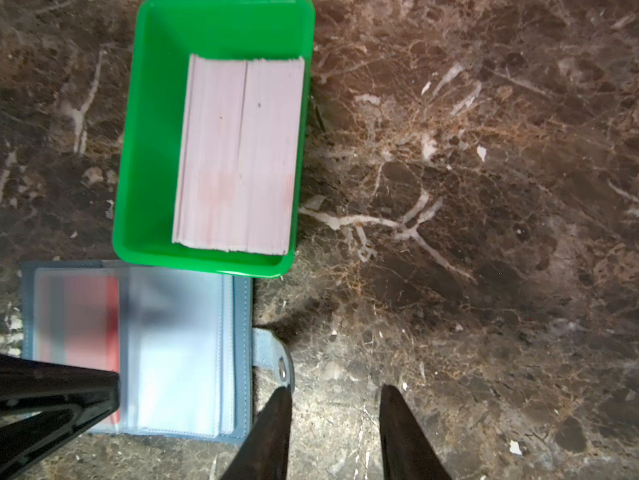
**In this wrist-cam shot, is the green tray located at (x=149, y=118) on the left or the right side of the fingers? Tell me briefly.**
Hmm, left.

**How far should you strafe to line up with the slate-blue card holder located at (x=182, y=350) in cm? Round it. Tell me briefly.**
Just about 10 cm to the left.

**Give the along-axis distance from the fingertip plane to the slate-blue card holder located at (x=182, y=350). [cm] Round it. Tell me briefly.**
Approx. 6 cm.

**wrist camera vertical offset from the tool axis to the green tray located at (x=149, y=118)
[cm] Round it. Tell me briefly.**
Looks like 8 cm up.

**camera to the green tray located at (x=149, y=118) distance pls
[cm] Round it. Answer in a sentence.**
The camera is 15 cm from the green tray located at (x=149, y=118).

